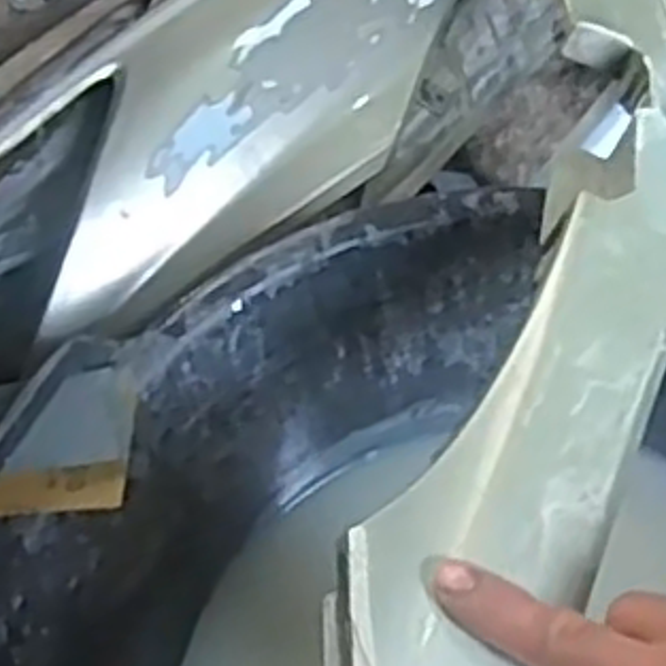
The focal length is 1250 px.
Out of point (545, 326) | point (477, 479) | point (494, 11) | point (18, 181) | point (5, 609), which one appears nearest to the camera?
point (477, 479)

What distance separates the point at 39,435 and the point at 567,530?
0.248 meters

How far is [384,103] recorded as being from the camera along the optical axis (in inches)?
29.37

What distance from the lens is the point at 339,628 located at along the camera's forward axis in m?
0.377

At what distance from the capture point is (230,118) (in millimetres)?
721

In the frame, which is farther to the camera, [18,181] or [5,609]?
[18,181]

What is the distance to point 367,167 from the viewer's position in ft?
2.432

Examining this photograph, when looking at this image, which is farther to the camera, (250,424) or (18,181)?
(18,181)

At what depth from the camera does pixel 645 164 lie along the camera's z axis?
0.546m

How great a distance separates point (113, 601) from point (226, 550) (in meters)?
0.086

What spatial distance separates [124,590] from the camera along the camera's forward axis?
60.3 cm

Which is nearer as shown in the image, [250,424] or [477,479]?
[477,479]

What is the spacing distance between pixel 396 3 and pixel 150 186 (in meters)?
0.197

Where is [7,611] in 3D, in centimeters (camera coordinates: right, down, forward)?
(-13.2, 11.4, 54.1)

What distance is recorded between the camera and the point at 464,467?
41.4 cm

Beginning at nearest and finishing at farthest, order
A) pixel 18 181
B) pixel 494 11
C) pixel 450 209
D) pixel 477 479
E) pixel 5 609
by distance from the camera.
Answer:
1. pixel 477 479
2. pixel 5 609
3. pixel 450 209
4. pixel 18 181
5. pixel 494 11

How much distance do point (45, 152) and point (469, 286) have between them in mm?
278

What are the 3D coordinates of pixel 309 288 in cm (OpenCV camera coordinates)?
(-1.1, -2.2, 61.1)

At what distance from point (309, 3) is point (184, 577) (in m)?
0.343

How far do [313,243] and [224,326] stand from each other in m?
0.057

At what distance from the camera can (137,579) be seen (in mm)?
613

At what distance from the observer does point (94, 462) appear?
0.552 meters

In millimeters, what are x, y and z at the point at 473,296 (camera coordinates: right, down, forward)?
(73, -19, 643)
